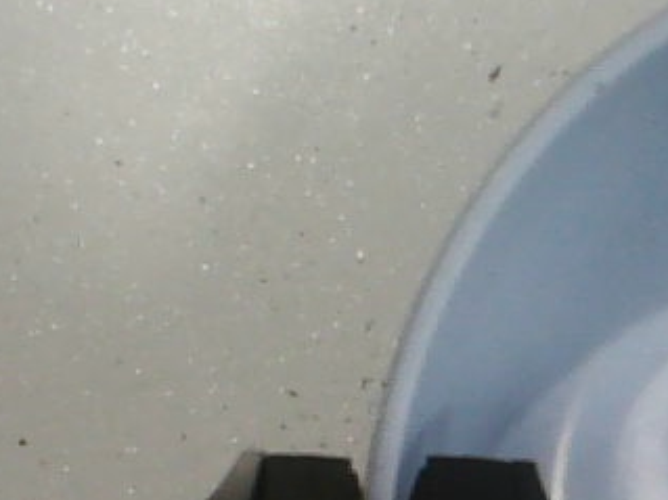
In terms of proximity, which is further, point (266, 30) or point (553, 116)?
point (266, 30)

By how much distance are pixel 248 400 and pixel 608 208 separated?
6.6cm

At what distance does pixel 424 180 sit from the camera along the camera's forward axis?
16.6 centimetres

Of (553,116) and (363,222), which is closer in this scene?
(553,116)

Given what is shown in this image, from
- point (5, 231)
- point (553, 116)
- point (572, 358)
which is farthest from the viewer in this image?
point (5, 231)

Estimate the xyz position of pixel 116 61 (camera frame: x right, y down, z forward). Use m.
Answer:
(-0.035, -0.031, 0.172)

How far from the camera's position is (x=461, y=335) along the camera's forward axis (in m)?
0.124

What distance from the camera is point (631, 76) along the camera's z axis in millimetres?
117

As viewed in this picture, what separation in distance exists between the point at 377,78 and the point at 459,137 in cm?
1.6

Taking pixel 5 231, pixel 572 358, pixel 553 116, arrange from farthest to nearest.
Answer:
pixel 5 231
pixel 572 358
pixel 553 116

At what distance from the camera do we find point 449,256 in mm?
119

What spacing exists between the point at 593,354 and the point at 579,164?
0.038m

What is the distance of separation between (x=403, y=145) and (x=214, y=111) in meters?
0.031

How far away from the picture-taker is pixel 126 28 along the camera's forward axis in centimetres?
17.2

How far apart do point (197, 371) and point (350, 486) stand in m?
0.063

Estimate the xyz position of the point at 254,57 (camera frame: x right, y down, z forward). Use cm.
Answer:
(-1.3, -3.1, 17.0)

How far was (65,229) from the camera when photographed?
169 millimetres

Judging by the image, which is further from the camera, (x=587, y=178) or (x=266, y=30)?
(x=266, y=30)

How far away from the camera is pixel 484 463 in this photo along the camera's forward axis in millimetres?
112

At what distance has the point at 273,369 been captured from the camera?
0.542 feet

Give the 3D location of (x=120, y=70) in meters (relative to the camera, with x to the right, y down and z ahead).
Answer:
(-0.035, -0.029, 0.171)

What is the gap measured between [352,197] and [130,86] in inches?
1.59

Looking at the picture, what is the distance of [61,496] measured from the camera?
16.4 centimetres
